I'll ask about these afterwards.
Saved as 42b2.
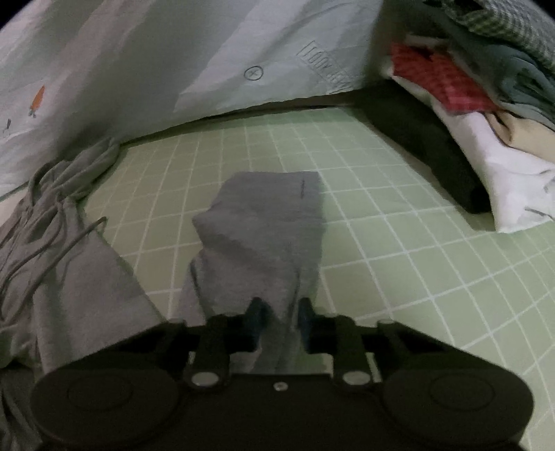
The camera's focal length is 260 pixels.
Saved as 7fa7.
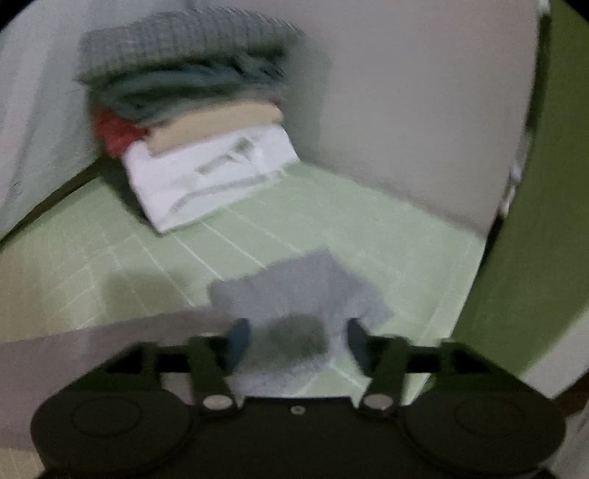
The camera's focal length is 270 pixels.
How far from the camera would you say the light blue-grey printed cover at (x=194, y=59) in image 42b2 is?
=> About 30.0 cm from the camera.
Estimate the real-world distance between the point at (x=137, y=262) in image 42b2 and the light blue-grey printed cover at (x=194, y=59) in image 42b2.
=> approx 31.3 cm
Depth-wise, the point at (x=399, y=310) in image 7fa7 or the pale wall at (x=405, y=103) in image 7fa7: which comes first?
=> Should be the point at (x=399, y=310) in image 7fa7.
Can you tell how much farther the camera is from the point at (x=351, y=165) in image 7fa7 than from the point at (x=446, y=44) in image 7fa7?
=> 18.2 cm more distance.
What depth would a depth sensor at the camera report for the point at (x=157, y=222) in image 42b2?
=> It's 23.5 cm away.
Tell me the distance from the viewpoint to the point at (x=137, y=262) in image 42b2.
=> That's 19.6 cm.
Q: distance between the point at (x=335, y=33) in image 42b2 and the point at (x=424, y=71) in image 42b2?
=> Looks like 15.0 cm.
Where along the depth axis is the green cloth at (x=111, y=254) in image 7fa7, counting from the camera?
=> It's roughly 34.4 cm from the lens.
